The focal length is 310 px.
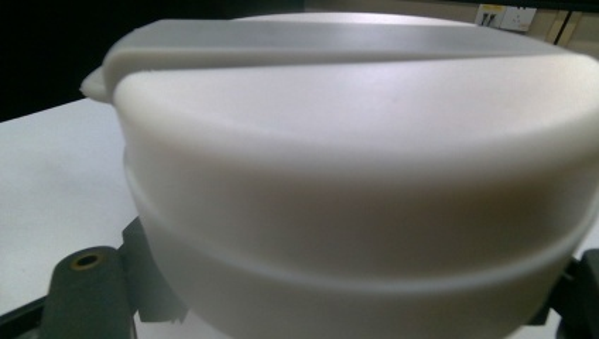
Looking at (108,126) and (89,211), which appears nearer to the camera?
(89,211)

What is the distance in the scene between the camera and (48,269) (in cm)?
18.7

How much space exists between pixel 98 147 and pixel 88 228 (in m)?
0.119

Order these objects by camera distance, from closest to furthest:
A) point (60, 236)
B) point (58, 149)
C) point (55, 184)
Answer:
point (60, 236) → point (55, 184) → point (58, 149)

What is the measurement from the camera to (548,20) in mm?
1033

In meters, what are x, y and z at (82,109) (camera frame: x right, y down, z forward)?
(-0.265, -0.073, 0.373)

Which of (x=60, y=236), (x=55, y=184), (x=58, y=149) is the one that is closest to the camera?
(x=60, y=236)

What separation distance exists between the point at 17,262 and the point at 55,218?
3.9cm

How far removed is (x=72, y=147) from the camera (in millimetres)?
302

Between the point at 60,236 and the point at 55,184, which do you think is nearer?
the point at 60,236

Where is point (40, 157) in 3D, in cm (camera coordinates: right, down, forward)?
(-24.3, -1.1, 28.6)

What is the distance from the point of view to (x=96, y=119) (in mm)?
352

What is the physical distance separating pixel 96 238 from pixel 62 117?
0.751 feet

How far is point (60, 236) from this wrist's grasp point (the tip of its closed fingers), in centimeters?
20.1

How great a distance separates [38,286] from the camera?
177mm

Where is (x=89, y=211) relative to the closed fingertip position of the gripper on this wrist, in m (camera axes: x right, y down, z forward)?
(-0.166, 0.025, 0.117)

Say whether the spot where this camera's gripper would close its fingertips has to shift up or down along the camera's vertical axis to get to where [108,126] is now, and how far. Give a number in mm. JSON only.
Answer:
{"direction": "up", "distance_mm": 54}

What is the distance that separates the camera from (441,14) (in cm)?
122.2

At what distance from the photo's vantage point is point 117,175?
0.265 m

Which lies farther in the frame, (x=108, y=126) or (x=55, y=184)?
(x=108, y=126)

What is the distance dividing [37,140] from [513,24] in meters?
1.377

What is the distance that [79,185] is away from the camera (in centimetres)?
25.3

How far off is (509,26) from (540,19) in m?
0.087

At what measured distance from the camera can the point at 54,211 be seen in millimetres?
228

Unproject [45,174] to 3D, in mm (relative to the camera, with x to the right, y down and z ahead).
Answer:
(-220, 5, 265)

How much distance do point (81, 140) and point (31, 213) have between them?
0.111 m
